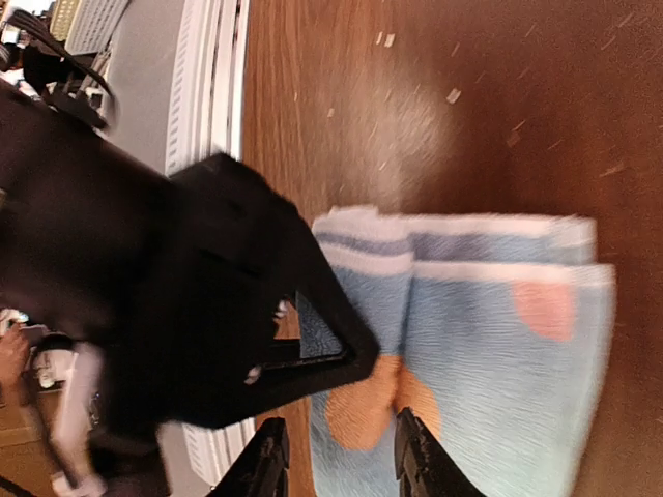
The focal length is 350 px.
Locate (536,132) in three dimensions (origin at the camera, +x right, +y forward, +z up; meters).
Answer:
(0.081, 0.123, 0.047)

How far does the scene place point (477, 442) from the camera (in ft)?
0.420

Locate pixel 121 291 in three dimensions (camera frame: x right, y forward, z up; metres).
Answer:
(-0.050, 0.071, -0.010)

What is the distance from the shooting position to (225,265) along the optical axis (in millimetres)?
80

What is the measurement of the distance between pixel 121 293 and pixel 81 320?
1.4cm

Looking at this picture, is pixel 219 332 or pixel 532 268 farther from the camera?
pixel 532 268

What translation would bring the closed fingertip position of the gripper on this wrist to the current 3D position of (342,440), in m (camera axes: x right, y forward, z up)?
(0.001, 0.045, -0.030)

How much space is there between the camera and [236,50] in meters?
0.252

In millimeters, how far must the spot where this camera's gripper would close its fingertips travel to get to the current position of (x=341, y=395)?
44

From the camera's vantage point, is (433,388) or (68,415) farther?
(433,388)

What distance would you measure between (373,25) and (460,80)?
66 millimetres

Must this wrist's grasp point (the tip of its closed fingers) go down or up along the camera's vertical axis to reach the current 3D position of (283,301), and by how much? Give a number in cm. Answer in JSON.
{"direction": "up", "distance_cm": 3.9}

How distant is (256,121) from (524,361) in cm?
21.9

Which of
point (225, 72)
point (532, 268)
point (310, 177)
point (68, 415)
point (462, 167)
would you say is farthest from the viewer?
point (225, 72)

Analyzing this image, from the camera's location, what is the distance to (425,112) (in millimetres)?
154

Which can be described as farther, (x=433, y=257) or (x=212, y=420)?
(x=433, y=257)

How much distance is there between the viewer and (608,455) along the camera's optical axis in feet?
0.323

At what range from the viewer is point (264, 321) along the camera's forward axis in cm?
9.1

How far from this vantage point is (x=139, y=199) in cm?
7.4

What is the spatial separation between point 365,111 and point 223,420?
6.17 inches

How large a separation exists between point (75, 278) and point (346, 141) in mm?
150

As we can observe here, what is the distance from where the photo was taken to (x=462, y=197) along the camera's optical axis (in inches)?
5.70

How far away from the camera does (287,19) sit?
214 millimetres

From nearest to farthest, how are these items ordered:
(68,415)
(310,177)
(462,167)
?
(68,415) < (462,167) < (310,177)

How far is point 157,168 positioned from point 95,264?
317mm

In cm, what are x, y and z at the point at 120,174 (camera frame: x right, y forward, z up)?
(-5.2, 7.2, 1.7)

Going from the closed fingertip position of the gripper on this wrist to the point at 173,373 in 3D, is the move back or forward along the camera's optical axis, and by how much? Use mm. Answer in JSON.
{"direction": "back", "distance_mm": 17}
